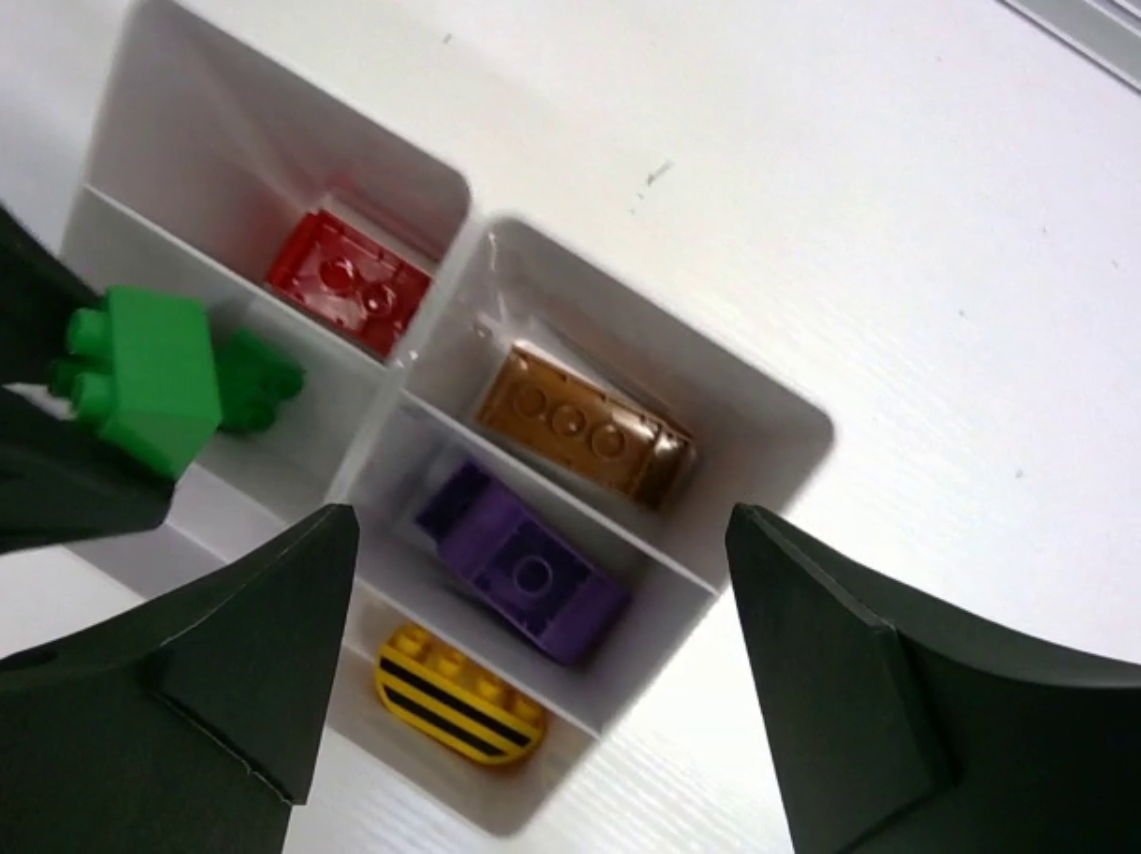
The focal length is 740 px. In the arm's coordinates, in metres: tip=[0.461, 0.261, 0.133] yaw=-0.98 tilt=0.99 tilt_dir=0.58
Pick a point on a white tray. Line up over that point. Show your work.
White tray: pixel (218, 147)
Where the gripper would land: (542, 517)
Gap right in the image ≈ -0.097 m
Gap up in the image ≈ 0.112 m
Image right, in the arm's axes = (cos(yaw), sin(yaw)) = (cos(-0.98), sin(-0.98)) = (0.557, -0.830)
Image up, in the arm's axes = (-sin(yaw), cos(yaw)) = (0.830, 0.557)
Move = gap right × image right + gap up × image up = -0.097 × (0.557, -0.830) + 0.112 × (0.830, 0.557) = (0.039, 0.143) m
New position = tip + move = (0.461, 0.261) + (0.039, 0.143) = (0.500, 0.404) m
Distance to move = √(0.039² + 0.143²) = 0.148 m
Lined up before the move (within 0.02 m)? 0.148 ≥ 0.02, so no
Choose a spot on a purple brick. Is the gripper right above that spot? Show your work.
Purple brick: pixel (548, 590)
Where the gripper would land: (542, 517)
Gap right in the image ≈ 0.001 m
Gap up in the image ≈ -0.024 m
Image right, in the arm's axes = (cos(yaw), sin(yaw)) = (cos(-0.98), sin(-0.98)) = (0.557, -0.830)
Image up, in the arm's axes = (-sin(yaw), cos(yaw)) = (0.830, 0.557)
Move = gap right × image right + gap up × image up = 0.001 × (0.557, -0.830) + (-0.024) × (0.830, 0.557) = (-0.019, -0.014) m
New position = tip + move = (0.461, 0.261) + (-0.019, -0.014) = (0.442, 0.247) m
Distance to move = √((-0.019)² + (-0.014)²) = 0.024 m
Lined up (within 0.02 m)? 0.024 ≥ 0.02, so no
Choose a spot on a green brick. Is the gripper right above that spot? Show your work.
Green brick: pixel (135, 377)
Where the gripper would land: (542, 517)
Gap right in the image ≈ -0.078 m
Gap up in the image ≈ 0.028 m
Image right, in the arm's axes = (cos(yaw), sin(yaw)) = (cos(-0.98), sin(-0.98)) = (0.557, -0.830)
Image up, in the arm's axes = (-sin(yaw), cos(yaw)) = (0.830, 0.557)
Move = gap right × image right + gap up × image up = -0.078 × (0.557, -0.830) + 0.028 × (0.830, 0.557) = (-0.020, 0.080) m
New position = tip + move = (0.461, 0.261) + (-0.020, 0.080) = (0.441, 0.341) m
Distance to move = √((-0.020)² + 0.080²) = 0.082 m
Lined up (within 0.02 m)? 0.082 ≥ 0.02, so no
